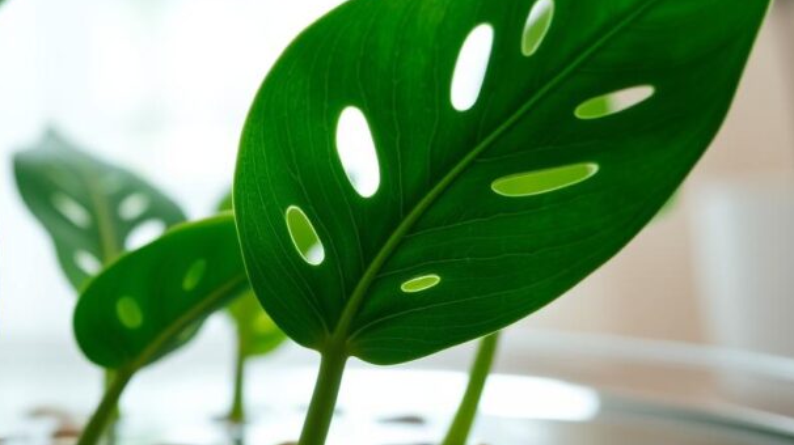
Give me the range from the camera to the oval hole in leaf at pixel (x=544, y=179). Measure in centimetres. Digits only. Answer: 27.5
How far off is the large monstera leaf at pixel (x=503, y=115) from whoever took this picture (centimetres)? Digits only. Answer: 26.3
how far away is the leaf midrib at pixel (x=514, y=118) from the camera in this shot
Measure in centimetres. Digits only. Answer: 26.2
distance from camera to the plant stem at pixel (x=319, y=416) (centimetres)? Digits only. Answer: 29.2
